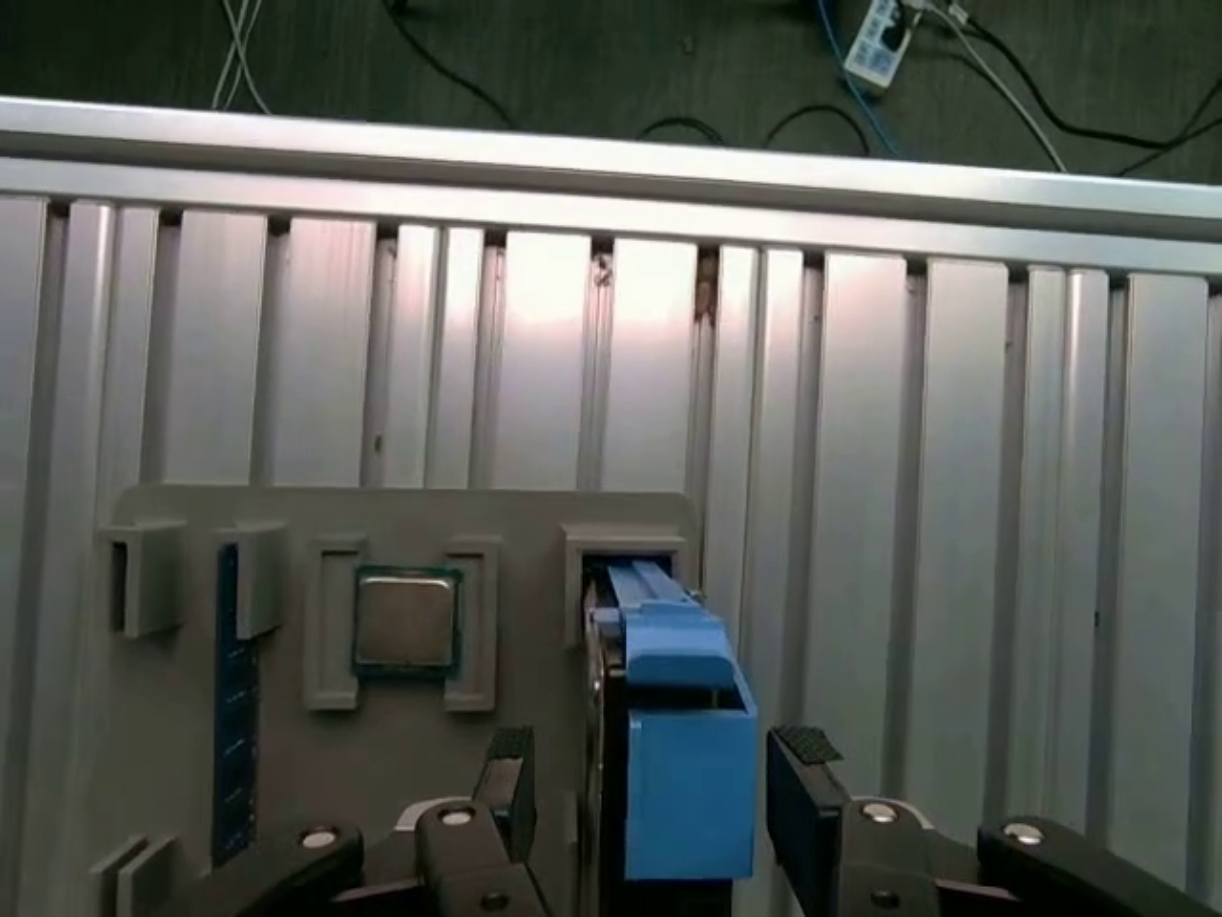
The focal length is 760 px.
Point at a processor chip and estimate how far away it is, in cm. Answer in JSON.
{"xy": [403, 623], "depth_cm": 25.6}
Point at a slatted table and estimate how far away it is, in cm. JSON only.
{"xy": [917, 478], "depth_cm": 28.7}
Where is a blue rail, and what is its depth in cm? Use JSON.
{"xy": [669, 661], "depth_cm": 11.7}
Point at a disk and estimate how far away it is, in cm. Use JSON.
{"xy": [680, 753], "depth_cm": 11.9}
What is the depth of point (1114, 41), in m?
1.18
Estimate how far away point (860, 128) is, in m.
1.15
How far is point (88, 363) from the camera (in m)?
0.28
